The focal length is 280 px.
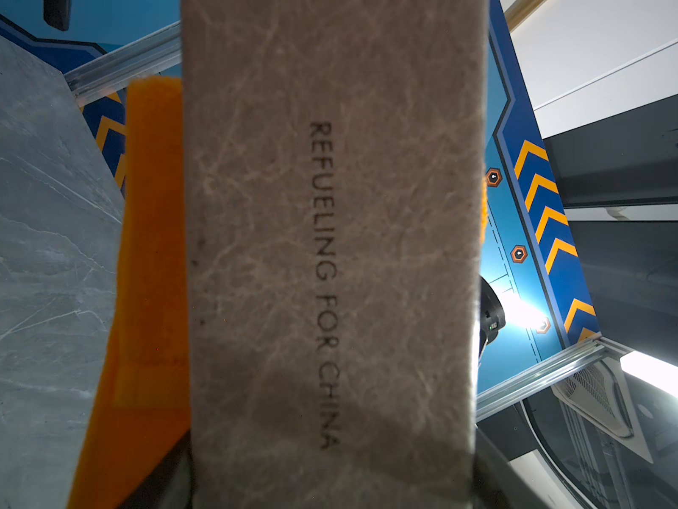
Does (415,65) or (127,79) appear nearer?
(415,65)

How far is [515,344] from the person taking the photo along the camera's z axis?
766 mm

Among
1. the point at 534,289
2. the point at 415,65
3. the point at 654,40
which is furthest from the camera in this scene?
the point at 654,40

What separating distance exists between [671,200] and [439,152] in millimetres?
2126

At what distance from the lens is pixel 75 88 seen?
22.15 inches

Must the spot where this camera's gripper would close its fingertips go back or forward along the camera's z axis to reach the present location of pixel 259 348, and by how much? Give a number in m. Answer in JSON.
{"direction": "back", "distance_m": 0.028}

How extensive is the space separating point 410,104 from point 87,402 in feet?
1.517

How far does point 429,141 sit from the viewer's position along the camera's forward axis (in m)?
0.062

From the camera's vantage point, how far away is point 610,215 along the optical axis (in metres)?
1.710

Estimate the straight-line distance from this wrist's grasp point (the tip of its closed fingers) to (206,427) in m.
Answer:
0.042

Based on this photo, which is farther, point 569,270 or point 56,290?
point 569,270

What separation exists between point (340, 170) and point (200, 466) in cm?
7.6

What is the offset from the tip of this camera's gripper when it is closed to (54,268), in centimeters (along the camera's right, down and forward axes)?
(-36.5, -3.2, 26.4)

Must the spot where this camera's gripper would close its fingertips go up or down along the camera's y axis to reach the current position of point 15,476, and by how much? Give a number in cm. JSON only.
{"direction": "down", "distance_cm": 13.6}

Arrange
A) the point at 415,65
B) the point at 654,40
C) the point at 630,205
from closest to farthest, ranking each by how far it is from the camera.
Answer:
the point at 415,65 → the point at 654,40 → the point at 630,205

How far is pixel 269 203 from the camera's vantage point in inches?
2.50

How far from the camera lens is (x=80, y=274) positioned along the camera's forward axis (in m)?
0.395

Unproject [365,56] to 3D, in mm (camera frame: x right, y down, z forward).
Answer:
(6, -39, 60)

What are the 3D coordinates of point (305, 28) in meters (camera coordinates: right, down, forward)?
(-0.007, -0.044, 0.059)

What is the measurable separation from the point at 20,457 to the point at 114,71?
63.3cm

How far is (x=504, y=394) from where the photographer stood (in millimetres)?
749

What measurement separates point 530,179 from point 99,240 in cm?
91.2

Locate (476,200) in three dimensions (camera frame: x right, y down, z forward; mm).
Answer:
(31, -11, 64)

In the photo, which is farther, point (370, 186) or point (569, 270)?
point (569, 270)

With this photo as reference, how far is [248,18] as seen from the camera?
0.192 ft

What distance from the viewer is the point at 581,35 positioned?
4.726 feet

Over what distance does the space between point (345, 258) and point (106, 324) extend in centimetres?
48.5
